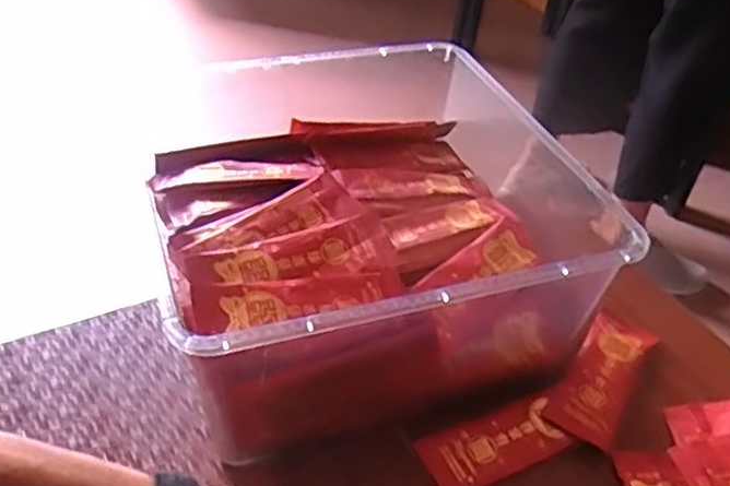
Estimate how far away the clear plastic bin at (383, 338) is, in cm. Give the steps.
Edge pixels: (159, 249), (647, 249)
Actual size ≈ 36.7 cm
Apparent size = 647 − 159 = 488 px
Focal length ≈ 740 px
Distance from the camera = focal length × actual size / apparent size = 740 × 36.7 / 488 = 55.7 cm
